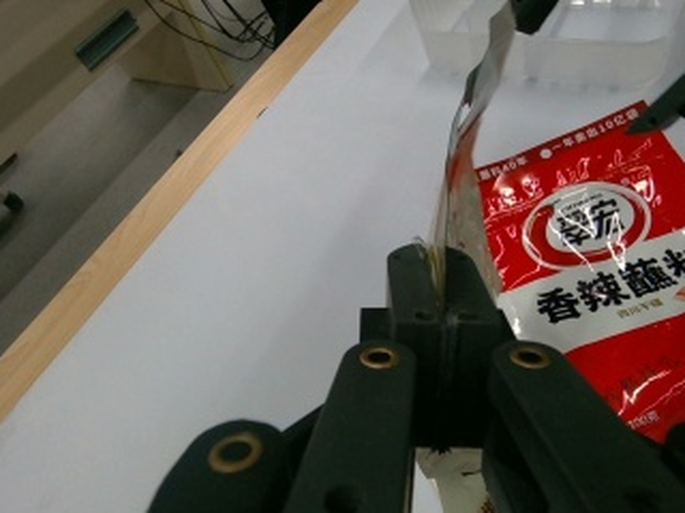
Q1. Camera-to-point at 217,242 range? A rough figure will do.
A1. About 17 inches

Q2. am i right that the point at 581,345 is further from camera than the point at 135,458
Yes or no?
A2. No

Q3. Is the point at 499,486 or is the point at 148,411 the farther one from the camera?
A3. The point at 148,411

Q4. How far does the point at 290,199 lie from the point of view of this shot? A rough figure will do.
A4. About 17 inches

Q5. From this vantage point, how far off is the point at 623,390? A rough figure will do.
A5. About 9 inches

